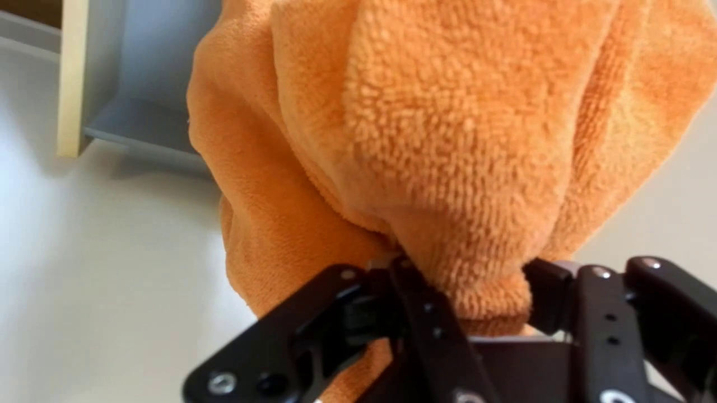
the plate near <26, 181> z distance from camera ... Can't see any plate.
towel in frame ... Yes.
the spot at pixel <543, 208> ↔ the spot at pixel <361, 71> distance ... 52 millimeters.
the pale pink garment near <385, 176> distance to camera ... Not in this picture.
